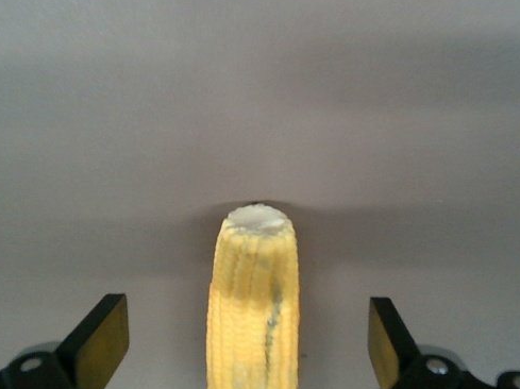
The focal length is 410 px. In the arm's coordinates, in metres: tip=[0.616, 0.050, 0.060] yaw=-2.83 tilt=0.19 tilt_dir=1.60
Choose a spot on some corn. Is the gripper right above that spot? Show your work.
Corn: pixel (253, 308)
Where the gripper would land: (257, 270)
Offset right in the picture ≈ -0.002 m
Offset up in the picture ≈ -0.017 m
Picture right, in the arm's axes = (cos(yaw), sin(yaw)) = (cos(-2.83), sin(-2.83)) = (-0.952, -0.307)
Picture up, in the arm's axes = (-sin(yaw), cos(yaw)) = (0.307, -0.952)
Move = offset right × picture right + offset up × picture up = -0.002 × (-0.952, -0.307) + (-0.017) × (0.307, -0.952) = (-0.003, 0.017) m
Goal = tip + move = (0.616, 0.050) + (-0.003, 0.017) = (0.613, 0.067) m
Distance to move = √((-0.003)² + 0.017²) = 0.017 m
Lined up (within 0.02 m)? 0.017 < 0.02, so yes
